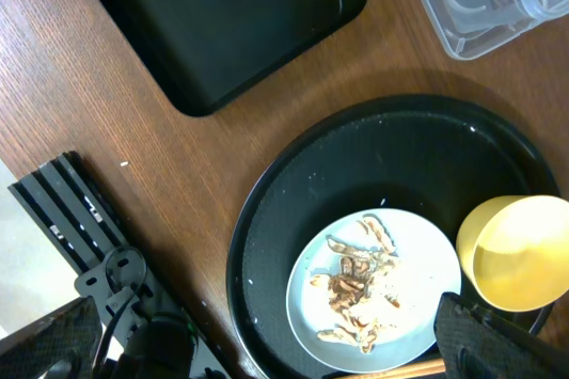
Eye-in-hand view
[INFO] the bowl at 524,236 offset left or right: 10.7 in to the right
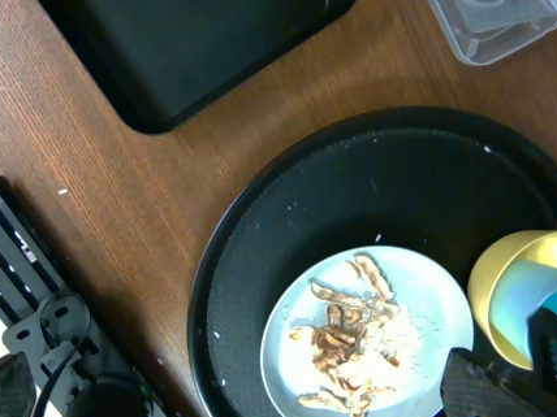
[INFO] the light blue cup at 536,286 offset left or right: 8.3 in to the right
